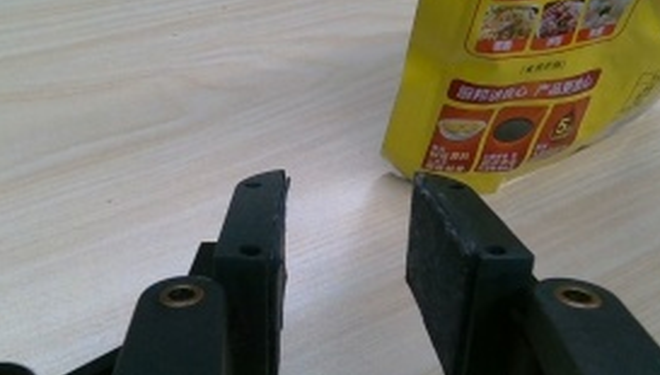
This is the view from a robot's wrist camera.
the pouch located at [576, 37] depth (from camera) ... 15 centimeters
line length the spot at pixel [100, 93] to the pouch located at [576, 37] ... 17 centimeters
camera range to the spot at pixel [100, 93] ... 21 centimeters
